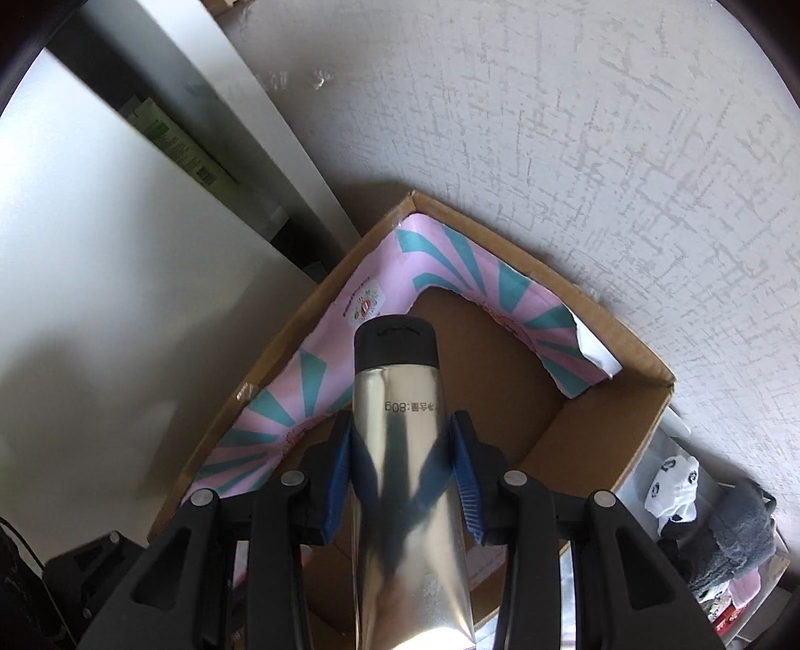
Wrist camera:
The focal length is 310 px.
- camera-to-small black cap distance (centimetres): 11.4
- the small black cap maximum length (centimetres): 3.2
